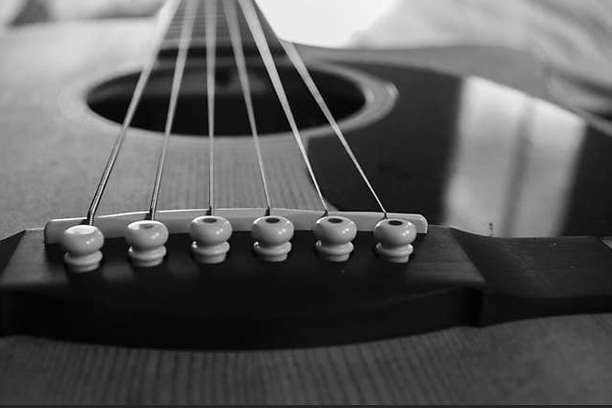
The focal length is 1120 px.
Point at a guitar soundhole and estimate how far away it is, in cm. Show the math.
Location: (231, 99)
Endpoints: (89, 102), (394, 99)
Span in pixels = sqrt((394 - 89)^2 + (102 - 99)^2) = 305 px
True span: about 11.0 cm
Distance from the camera = focal length * true span / span in pixels = 1120 * 11.0 / 305 = 40.4 cm
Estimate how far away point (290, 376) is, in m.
0.240
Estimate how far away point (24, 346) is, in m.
0.247
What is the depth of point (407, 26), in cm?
59.0
